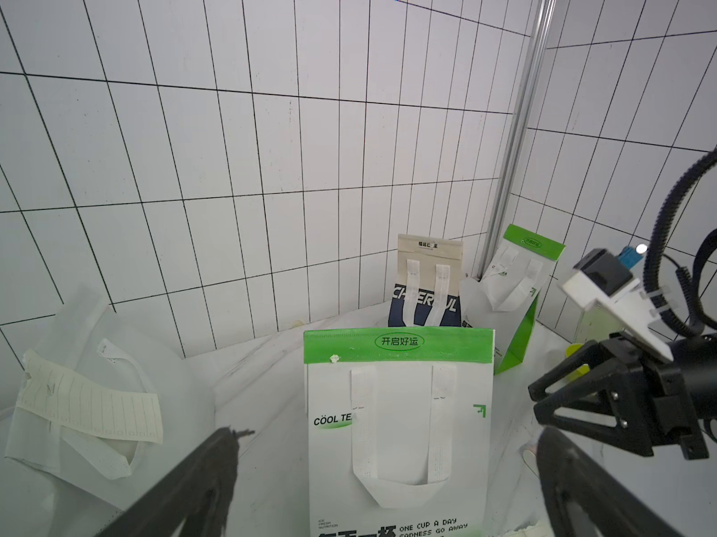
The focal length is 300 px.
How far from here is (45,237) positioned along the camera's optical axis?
1.625 feet

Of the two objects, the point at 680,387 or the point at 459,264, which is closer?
the point at 680,387

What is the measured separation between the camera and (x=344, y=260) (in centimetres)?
74.5

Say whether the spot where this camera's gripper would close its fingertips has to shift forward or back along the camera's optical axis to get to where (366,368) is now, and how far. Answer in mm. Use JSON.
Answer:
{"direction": "forward", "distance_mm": 209}

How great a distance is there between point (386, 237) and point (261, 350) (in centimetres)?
38.1

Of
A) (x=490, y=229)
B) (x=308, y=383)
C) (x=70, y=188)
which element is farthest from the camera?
(x=490, y=229)

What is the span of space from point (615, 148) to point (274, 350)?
0.81 m

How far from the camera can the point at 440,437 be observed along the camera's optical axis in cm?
31.7

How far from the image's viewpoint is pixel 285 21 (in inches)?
19.71

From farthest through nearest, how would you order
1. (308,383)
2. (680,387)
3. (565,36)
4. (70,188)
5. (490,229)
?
(490,229) → (565,36) → (70,188) → (308,383) → (680,387)

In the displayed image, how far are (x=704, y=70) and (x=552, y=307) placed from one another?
523 mm

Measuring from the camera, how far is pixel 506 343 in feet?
1.83

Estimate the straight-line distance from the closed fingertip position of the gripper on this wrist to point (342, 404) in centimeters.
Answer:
22.2

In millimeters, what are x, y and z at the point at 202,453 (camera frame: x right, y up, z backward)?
(-41, -46, -83)

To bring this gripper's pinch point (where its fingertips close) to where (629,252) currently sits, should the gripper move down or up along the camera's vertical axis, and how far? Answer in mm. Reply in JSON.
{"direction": "up", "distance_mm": 63}

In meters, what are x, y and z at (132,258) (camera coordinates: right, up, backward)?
(-0.391, 0.016, -0.555)

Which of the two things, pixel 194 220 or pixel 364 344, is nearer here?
pixel 364 344

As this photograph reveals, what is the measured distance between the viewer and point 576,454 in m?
0.07

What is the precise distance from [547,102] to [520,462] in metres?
0.74

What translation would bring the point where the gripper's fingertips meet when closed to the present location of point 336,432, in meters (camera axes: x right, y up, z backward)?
(-0.027, -0.102, -0.208)

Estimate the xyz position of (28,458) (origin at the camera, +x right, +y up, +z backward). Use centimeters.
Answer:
(-23.9, -12.9, -23.8)

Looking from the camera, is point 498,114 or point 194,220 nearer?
point 194,220

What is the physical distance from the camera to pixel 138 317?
598 millimetres

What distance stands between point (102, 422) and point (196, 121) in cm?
41.5

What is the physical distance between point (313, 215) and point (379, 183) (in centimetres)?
17.0

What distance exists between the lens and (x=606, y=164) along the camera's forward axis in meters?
0.62

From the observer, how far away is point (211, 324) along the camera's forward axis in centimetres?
66.6
